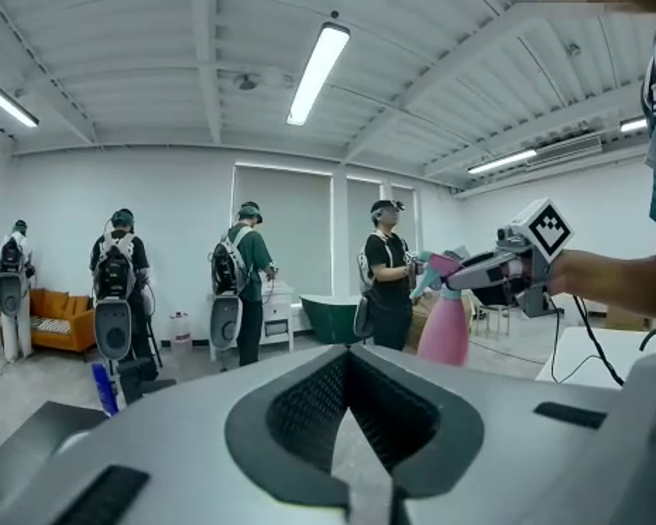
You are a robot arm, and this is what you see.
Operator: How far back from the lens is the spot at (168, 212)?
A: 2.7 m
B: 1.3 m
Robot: A
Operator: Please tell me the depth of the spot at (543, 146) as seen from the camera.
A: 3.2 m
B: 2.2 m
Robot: B
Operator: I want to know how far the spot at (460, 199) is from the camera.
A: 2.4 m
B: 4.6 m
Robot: B
